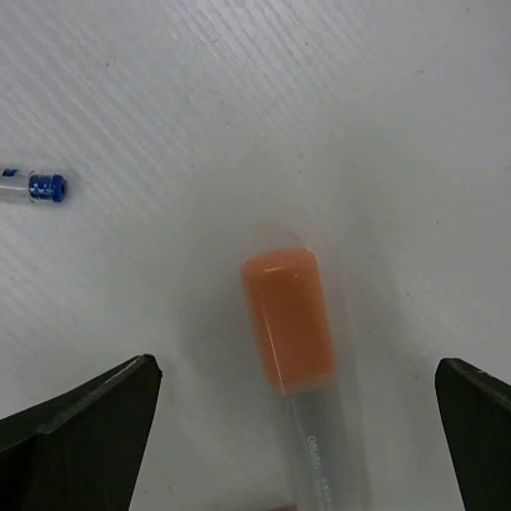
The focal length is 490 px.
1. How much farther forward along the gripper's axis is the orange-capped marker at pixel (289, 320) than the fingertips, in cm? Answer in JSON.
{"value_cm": 1.2}
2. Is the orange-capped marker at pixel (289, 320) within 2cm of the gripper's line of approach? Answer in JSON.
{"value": true}
